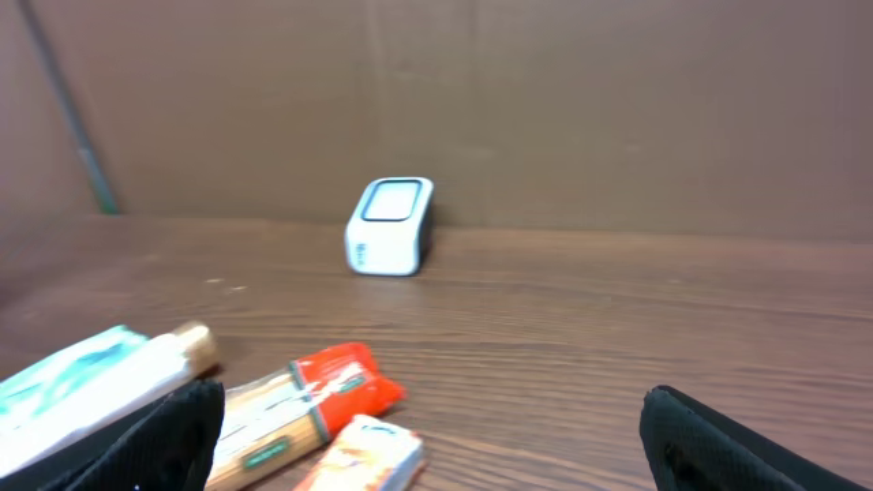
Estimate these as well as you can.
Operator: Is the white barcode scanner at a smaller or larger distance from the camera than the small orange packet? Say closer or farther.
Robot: farther
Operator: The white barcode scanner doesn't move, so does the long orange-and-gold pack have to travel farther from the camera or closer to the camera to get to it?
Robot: farther
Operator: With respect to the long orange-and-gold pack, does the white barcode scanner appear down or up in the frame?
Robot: up
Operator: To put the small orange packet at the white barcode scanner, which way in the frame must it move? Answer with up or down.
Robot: up
